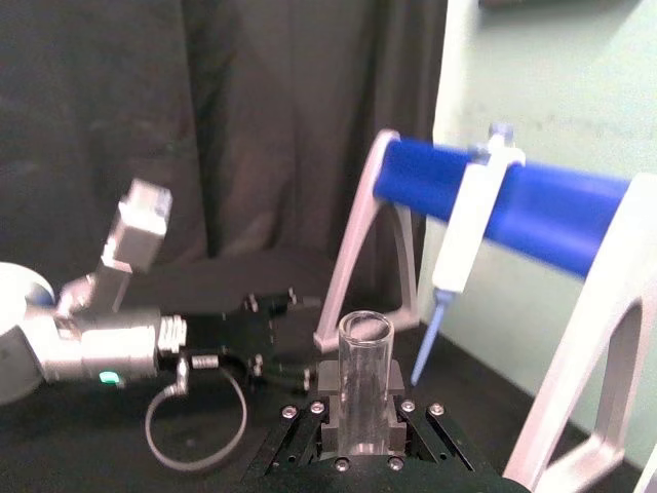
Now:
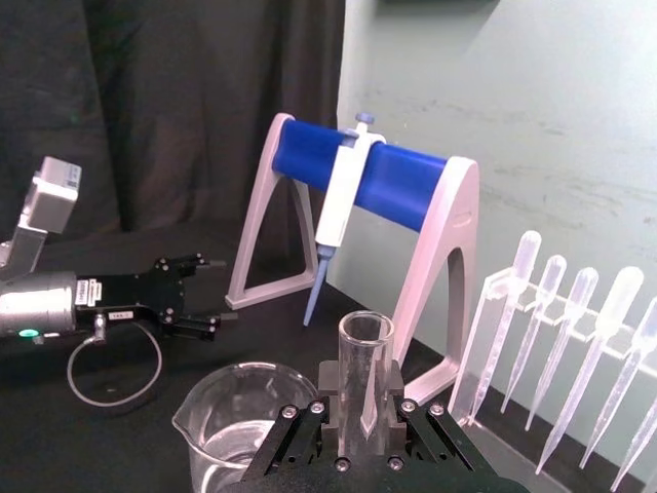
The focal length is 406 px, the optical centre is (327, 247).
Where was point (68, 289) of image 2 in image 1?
[151, 328]
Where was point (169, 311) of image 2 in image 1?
[258, 360]
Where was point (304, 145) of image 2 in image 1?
[413, 166]
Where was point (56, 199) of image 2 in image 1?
[142, 232]
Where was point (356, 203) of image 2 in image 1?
[487, 236]
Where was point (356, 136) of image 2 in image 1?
[487, 152]
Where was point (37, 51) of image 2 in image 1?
[140, 81]
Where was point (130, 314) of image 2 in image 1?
[215, 359]
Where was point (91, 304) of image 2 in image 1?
[175, 349]
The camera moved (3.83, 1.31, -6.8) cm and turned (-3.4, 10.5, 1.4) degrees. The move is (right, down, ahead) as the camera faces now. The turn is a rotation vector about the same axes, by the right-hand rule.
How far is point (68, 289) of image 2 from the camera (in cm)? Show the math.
In image 1: (151, 328)
Lens distortion: small
Corrected for the turn = (151, 328) rotated by (3.4, -10.5, -1.4) degrees = (58, 316)
Parallax in y = 316 - 289 = 27 px
Pixels from centre = 316 - 247 = 69 px
Depth = (focal length * move down - pixels from centre * move ahead) / parallax = (406 * 1.31 - 69 * (-6.8)) / 27 = (531.86 - (-469.2)) / 27 = 1001.06 / 27 = 37.1 cm
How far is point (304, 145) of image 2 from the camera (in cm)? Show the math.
In image 1: (413, 166)
Lens distortion: small
Corrected for the turn = (413, 166) rotated by (3.4, -10.5, -1.4) degrees = (336, 141)
Parallax in x = 336 - 304 = 32 px
Pixels from centre = 336 - 327 = 9 px
Depth = (focal length * move right - pixels from centre * move ahead) / parallax = (406 * 3.83 - 9 * (-6.8)) / 32 = (1554.98 - (-61.2)) / 32 = 1616.18 / 32 = 50.5 cm
